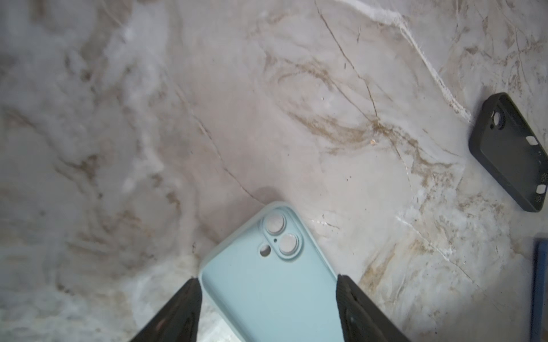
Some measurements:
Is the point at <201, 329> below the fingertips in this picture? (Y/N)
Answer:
Y
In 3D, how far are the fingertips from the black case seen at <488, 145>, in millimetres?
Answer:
282 millimetres
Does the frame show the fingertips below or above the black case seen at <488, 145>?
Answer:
below
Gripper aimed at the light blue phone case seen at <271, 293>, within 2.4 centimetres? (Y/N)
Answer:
N
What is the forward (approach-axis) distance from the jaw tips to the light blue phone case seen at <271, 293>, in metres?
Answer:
0.027 metres
